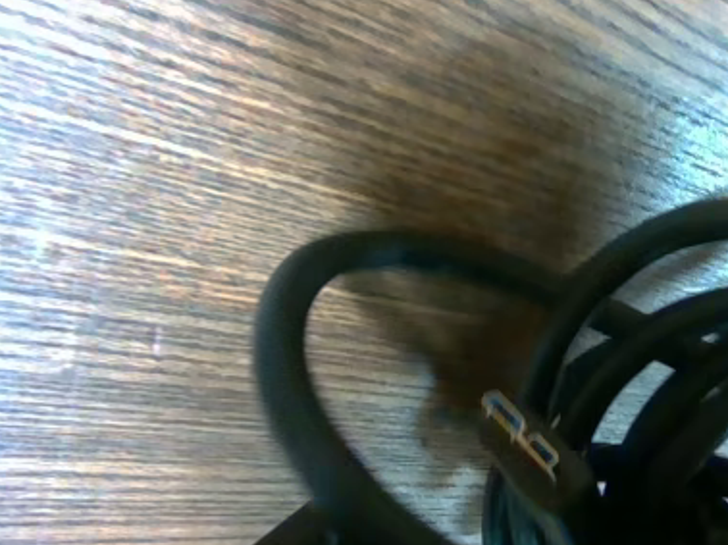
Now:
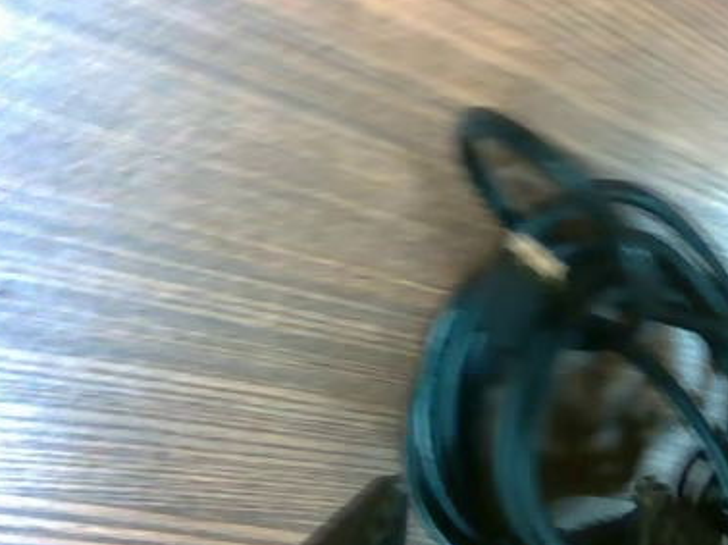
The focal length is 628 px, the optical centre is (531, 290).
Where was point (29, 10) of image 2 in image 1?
out of view
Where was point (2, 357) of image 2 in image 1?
out of view
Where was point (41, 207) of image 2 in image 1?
out of view
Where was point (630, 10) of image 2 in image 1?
out of view
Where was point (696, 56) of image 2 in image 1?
out of view
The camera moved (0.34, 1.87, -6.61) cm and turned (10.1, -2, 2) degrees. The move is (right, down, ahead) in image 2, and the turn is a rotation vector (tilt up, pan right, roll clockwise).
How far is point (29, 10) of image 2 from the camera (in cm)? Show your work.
Same point in image 1: out of view, so can't triangulate
Estimated depth: about 11.5 cm
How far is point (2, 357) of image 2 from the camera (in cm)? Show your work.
Same point in image 1: out of view, so can't triangulate
Estimated depth: about 12.9 cm
